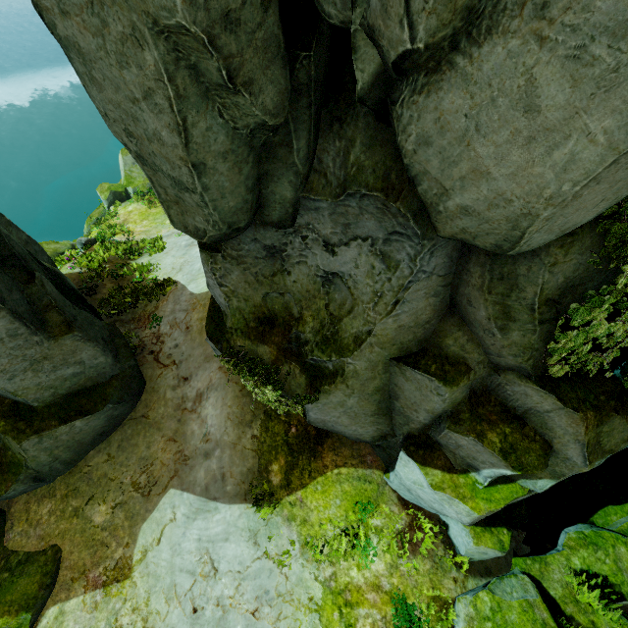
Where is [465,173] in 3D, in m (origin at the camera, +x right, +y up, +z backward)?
(1.51, 1.40, -3.12)

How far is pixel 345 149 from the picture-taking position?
4066 millimetres

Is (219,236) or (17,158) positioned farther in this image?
(17,158)

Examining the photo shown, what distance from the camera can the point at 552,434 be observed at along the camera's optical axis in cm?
548

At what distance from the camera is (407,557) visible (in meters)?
7.50

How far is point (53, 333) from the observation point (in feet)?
26.8

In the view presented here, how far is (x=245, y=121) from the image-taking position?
3.22 metres

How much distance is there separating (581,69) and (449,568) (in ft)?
30.2

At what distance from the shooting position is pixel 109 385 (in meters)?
9.58

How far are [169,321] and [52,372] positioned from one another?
371cm

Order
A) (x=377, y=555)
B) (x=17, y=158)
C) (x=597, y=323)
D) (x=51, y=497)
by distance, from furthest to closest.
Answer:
(x=17, y=158), (x=51, y=497), (x=377, y=555), (x=597, y=323)

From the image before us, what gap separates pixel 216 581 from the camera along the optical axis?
8109 mm

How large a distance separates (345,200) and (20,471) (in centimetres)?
1120

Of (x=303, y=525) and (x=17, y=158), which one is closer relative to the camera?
(x=303, y=525)

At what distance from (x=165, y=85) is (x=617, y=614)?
12.1m

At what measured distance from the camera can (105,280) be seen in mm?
13180

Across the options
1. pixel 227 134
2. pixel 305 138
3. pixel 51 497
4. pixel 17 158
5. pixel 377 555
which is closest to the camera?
pixel 227 134

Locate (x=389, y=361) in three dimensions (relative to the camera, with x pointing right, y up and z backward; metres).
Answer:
(1.46, -0.92, -6.09)

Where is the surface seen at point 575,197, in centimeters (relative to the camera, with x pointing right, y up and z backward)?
(244, 109, -294)

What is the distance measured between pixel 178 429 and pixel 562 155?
428 inches

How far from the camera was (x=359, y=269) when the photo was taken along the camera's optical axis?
210 inches

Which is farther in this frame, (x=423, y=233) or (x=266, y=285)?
(x=266, y=285)

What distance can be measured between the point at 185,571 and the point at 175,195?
30.6 ft
